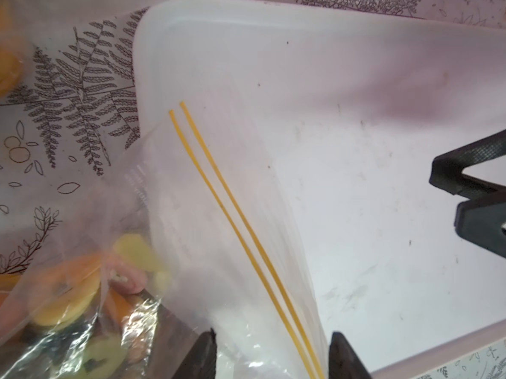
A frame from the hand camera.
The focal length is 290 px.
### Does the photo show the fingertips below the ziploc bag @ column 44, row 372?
no

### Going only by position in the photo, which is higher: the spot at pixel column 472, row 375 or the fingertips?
the fingertips

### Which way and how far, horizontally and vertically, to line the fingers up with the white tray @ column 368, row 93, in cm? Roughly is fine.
right by 7 cm, up by 5 cm

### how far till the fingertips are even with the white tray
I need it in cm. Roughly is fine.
16 cm

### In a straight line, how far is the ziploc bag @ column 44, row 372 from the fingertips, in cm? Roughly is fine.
10 cm

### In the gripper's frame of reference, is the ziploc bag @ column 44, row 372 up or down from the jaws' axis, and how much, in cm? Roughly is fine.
down by 3 cm

